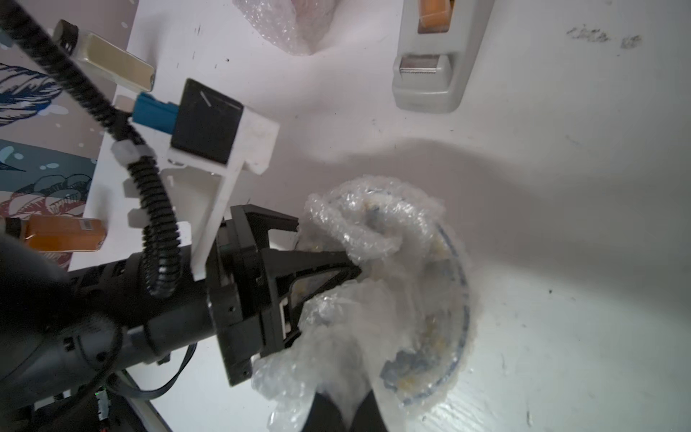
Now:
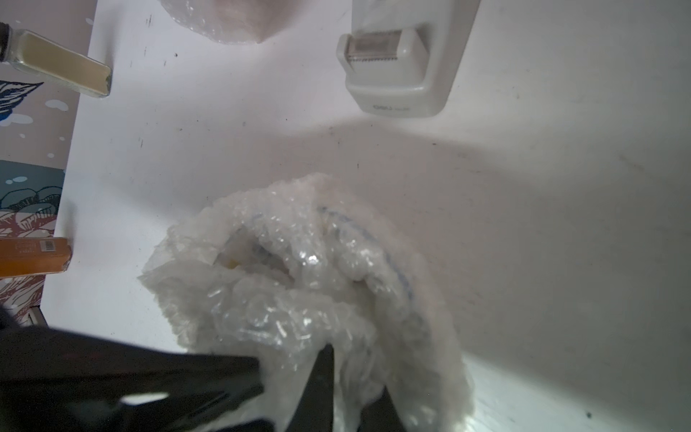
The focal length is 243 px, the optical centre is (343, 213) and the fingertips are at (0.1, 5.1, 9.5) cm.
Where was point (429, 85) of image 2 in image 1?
[452, 90]
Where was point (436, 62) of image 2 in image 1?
[457, 75]
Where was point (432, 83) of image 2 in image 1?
[454, 89]
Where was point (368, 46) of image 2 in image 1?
[416, 64]
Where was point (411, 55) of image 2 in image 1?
[444, 71]
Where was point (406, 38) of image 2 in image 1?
[442, 60]
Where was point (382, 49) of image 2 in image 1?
[425, 66]
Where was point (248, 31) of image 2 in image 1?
[306, 45]
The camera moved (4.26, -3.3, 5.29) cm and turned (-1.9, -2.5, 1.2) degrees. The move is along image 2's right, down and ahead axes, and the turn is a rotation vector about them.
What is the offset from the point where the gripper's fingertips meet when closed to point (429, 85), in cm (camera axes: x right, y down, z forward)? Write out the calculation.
Match in image 1: (452, 90)
Lens distortion: small
Without the rotation = (452, 90) rotated by (1.9, 2.5, -1.2) degrees = (464, 74)
Disparity in x = 464 - 429 = 35 px
Pixels from centre = 464 - 343 = 121 px
Depth = (focal length * move right - pixels from centre * move ahead) / disparity = (243 * 4.26 - 121 * 5.29) / 35 = (1035.18 - 640.09) / 35 = 395.09 / 35 = 11.3 cm
Right of the camera: about 4.1 cm
Down from the camera: about -5.6 cm
Offset = (right, down, depth) - fingertips = (4.1, -5.6, 11.3) - (0.1, 5.1, 9.5) = (4.0, -10.7, 1.8) cm
If I closed now, would that point be between the fingertips? no
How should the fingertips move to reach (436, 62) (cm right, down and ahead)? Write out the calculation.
Match in image 1: (457, 75)
Lens distortion: small
Without the rotation = (457, 75) rotated by (1.9, 2.5, -1.2) degrees = (470, 58)
Disparity in x = 470 - 436 = 34 px
Pixels from centre = 470 - 343 = 127 px
Depth = (focal length * move right - pixels from centre * move ahead) / disparity = (243 * 4.26 - 127 * 5.29) / 34 = (1035.18 - 671.83) / 34 = 363.35 / 34 = 10.7 cm
Right of the camera: about 4.2 cm
Down from the camera: about -6.2 cm
Offset = (right, down, depth) - fingertips = (4.2, -6.2, 10.7) - (0.1, 5.1, 9.5) = (4.1, -11.3, 1.2) cm
If I closed now, would that point be between the fingertips? no
